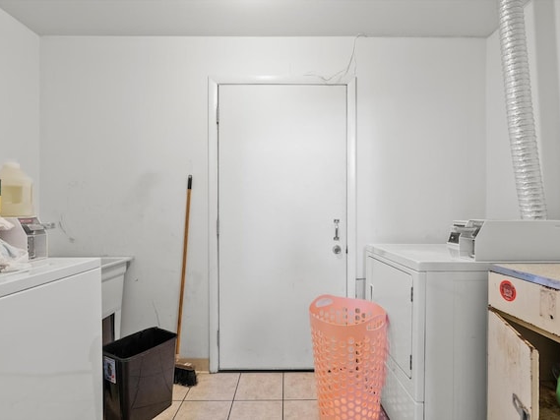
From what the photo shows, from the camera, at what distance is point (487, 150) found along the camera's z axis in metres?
2.06

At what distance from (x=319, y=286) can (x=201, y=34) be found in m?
1.87

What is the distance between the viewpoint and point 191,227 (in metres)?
2.10

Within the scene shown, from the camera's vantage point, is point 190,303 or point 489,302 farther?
point 190,303

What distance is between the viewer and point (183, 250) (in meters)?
2.09

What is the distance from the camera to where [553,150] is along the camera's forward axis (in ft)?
5.08

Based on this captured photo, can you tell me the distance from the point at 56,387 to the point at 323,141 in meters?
1.79

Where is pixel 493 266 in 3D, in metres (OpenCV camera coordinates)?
(0.86, 0.23, 1.22)

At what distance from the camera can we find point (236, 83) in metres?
2.07

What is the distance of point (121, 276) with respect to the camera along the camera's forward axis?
2028 millimetres

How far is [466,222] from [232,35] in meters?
1.85

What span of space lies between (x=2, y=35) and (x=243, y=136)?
5.00 feet

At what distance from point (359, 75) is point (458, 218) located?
46.7 inches

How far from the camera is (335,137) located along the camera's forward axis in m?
2.07

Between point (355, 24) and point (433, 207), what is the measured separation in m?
1.30

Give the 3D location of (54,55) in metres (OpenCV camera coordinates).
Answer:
(-1.52, -1.04, 2.12)

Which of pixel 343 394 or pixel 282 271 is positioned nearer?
pixel 343 394

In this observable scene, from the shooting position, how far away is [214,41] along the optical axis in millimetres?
2096

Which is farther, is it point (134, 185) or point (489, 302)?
point (134, 185)

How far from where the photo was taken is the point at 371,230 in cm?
208

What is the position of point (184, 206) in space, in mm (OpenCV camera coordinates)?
(-646, -27, 2105)
